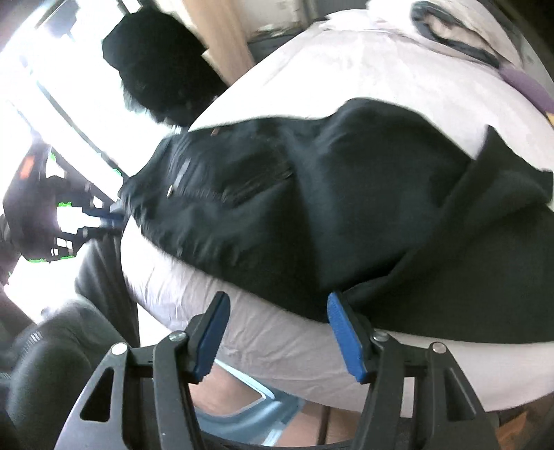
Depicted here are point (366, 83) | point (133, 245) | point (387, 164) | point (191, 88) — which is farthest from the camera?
point (191, 88)

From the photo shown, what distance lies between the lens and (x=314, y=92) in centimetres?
34.4

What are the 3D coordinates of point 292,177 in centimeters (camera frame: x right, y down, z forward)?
(1.6, -6.2, 20.7)

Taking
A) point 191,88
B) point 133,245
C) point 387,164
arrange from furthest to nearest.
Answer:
point 191,88, point 133,245, point 387,164

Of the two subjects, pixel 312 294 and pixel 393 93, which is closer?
pixel 312 294

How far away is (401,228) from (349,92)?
12.49 inches

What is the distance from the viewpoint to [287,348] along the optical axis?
16.2 centimetres

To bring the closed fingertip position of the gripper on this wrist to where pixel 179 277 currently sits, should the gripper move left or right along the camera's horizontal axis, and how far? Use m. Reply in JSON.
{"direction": "left", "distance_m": 0.098}

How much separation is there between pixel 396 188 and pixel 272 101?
0.32m

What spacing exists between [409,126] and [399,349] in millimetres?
225

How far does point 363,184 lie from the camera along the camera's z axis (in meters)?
0.18

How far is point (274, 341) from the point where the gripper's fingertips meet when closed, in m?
0.06

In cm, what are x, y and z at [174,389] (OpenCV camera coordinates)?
(-3.0, 4.4, 4.6)

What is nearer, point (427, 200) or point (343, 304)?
point (343, 304)

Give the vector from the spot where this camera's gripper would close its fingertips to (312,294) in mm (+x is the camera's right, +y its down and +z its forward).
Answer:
(27, 7, 34)

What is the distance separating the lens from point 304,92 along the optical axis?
1.157 ft

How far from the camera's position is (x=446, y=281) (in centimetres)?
14.1

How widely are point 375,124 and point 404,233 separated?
0.13 meters

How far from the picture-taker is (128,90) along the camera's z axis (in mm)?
626

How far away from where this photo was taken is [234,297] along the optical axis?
0.601 feet

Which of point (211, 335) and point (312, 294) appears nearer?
point (211, 335)

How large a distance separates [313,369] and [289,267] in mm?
90

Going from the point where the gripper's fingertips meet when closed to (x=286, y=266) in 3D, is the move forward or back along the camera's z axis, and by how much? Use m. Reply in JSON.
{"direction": "forward", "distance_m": 0.037}

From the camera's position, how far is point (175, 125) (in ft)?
2.90

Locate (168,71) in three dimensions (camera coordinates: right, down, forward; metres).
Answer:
(-0.517, -0.804, 0.681)

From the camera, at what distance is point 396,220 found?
16.0cm

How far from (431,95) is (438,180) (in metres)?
0.30
